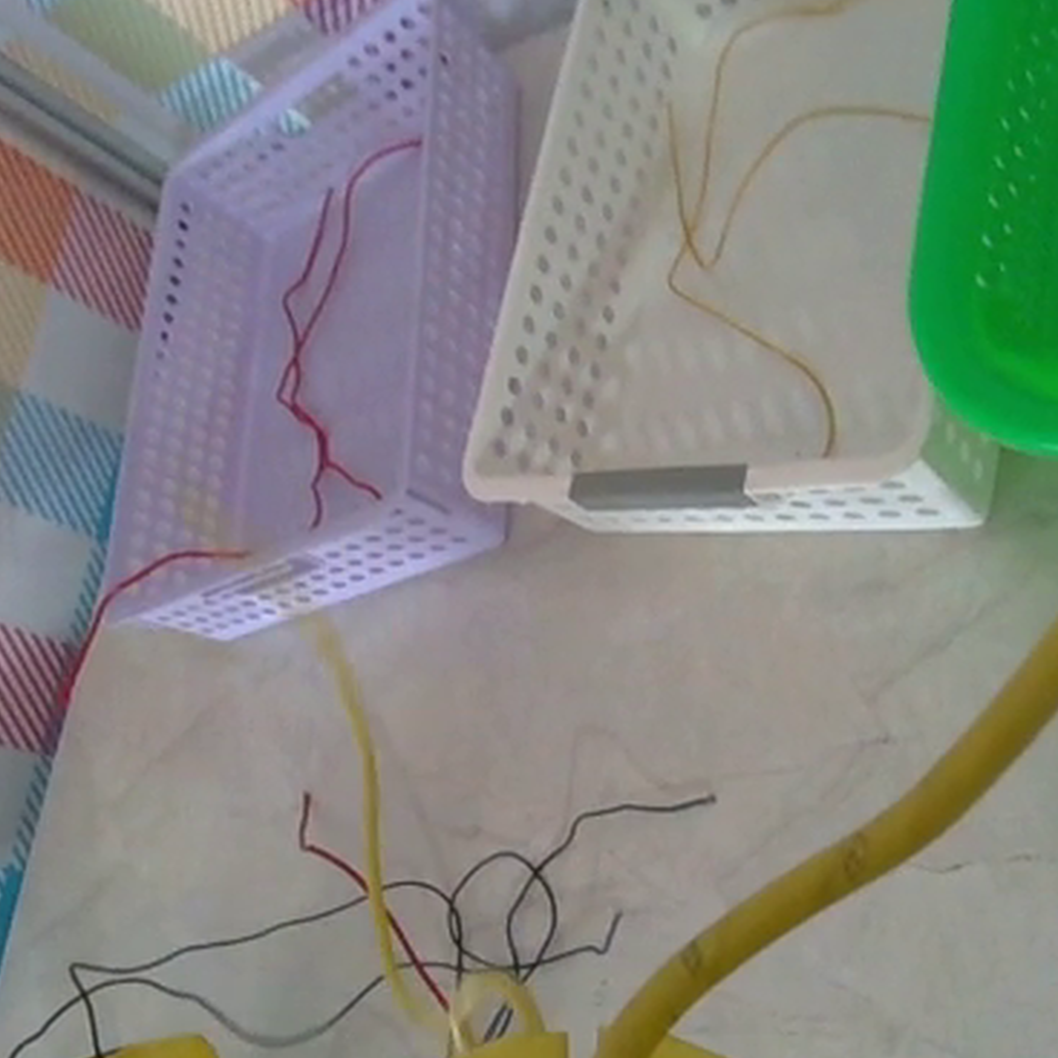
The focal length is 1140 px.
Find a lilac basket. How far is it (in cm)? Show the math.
Position in the image: (214, 459)
Edges: (304, 612), (325, 51)
Apparent span = √((325 − 304)² + (612 − 51)²) = 561 px
Actual span ≈ 33.9 cm
Depth = focal length × actual span / apparent span = 1140 × 33.9 / 561 = 68.9 cm
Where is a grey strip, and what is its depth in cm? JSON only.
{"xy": [664, 488], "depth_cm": 41.1}
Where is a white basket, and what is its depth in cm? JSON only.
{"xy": [629, 416], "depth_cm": 54.4}
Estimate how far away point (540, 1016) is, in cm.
48.4
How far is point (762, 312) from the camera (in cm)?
51.0
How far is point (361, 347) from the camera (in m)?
0.699
